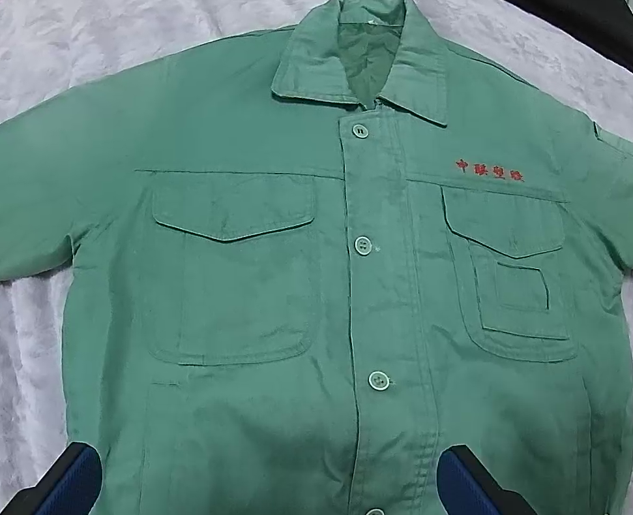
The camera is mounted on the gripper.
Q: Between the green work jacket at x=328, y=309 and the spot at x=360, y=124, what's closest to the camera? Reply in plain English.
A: In this photo, of the green work jacket at x=328, y=309 and the spot at x=360, y=124, the one closer to the camera is the green work jacket at x=328, y=309.
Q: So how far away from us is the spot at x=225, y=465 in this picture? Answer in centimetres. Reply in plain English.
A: The depth of the spot at x=225, y=465 is 24.7 cm.
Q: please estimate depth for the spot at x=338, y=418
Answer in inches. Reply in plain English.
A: The distance from the camera to the spot at x=338, y=418 is 10.1 in.
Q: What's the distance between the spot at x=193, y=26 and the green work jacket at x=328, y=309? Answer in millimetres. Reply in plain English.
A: A string stretched from the spot at x=193, y=26 to the green work jacket at x=328, y=309 would measure 354 mm.
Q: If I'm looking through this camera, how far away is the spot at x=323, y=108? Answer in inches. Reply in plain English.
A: The depth of the spot at x=323, y=108 is 14.3 in.
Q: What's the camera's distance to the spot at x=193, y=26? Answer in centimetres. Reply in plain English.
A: From the lens, the spot at x=193, y=26 is about 39.6 cm away.
